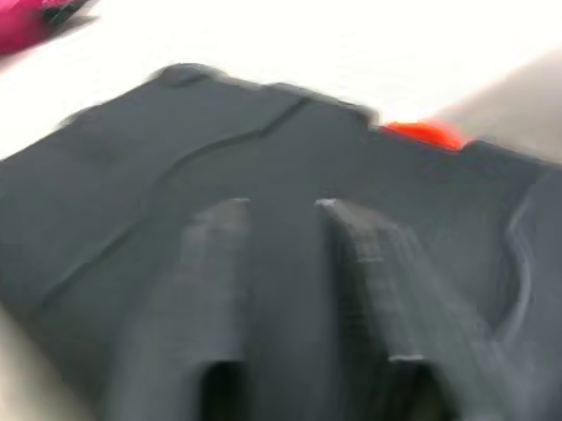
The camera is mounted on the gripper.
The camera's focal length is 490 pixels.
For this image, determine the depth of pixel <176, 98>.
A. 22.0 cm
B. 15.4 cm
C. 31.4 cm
A
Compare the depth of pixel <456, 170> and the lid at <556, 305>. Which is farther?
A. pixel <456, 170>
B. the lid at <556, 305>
A
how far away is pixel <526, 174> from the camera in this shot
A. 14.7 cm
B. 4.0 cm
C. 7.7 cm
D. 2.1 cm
A
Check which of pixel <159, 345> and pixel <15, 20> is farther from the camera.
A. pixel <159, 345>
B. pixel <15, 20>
B
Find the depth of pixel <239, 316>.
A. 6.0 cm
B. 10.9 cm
A
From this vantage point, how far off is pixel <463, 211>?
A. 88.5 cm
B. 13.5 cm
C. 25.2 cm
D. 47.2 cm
B
